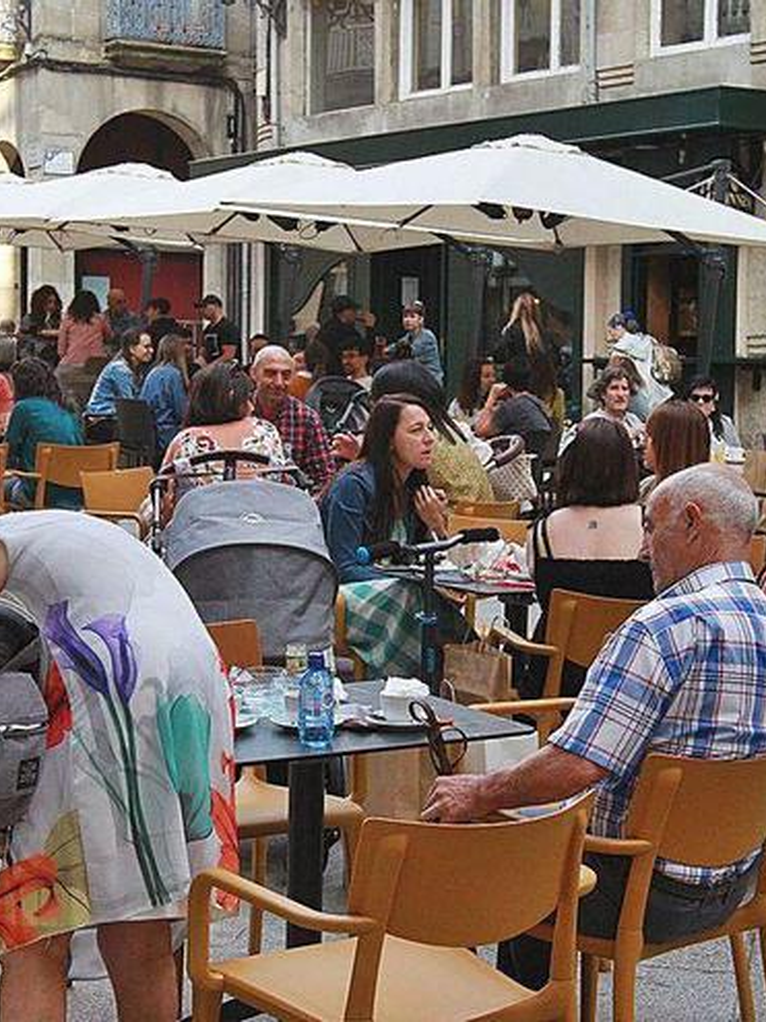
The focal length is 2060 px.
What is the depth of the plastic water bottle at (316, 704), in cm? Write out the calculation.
Edges: (316, 649), (316, 746)
Real size ≈ 23.5 cm
Size in the image = 746 − 649 = 97 px
Distance = focal length × real size ÷ size in the image = 2060 × 23.5 ÷ 97 = 499.1 cm
